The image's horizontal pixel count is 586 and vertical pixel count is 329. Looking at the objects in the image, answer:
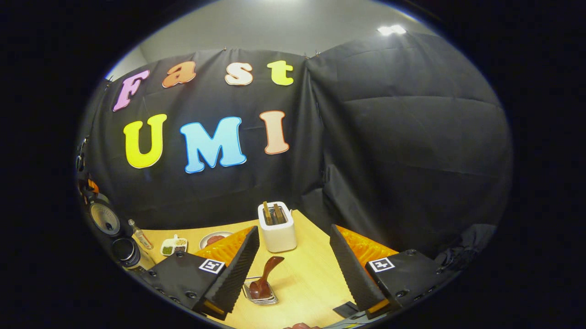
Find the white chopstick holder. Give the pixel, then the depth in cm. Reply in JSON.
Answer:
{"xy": [277, 226], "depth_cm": 46.7}

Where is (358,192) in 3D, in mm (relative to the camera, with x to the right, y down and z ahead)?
(412, 181, 875)

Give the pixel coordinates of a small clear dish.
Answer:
(261,292)

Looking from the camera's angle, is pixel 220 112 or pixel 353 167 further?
pixel 353 167

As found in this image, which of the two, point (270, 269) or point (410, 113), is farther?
point (410, 113)

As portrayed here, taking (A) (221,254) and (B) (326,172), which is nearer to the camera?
(A) (221,254)

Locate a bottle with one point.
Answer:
(139,237)

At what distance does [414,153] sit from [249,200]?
37.73 inches

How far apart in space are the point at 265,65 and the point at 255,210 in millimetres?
1180

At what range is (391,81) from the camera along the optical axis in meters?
0.53

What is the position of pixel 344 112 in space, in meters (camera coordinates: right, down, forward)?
(0.325, -0.406, 0.852)

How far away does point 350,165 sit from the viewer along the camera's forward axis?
905mm

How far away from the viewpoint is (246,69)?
758 millimetres

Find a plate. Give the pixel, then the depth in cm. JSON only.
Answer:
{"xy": [213, 238], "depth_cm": 53.1}

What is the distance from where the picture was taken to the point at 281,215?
52.3cm

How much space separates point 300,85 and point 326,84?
218 millimetres

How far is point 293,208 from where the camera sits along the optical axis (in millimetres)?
1025

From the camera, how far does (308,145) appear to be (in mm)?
1028

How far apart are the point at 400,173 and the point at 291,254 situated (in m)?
0.66

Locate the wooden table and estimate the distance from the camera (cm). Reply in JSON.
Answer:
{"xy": [311, 274], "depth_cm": 35.8}

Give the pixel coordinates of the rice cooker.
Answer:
(106, 219)

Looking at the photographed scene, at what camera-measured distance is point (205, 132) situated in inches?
26.86

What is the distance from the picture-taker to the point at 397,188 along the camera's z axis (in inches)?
24.58
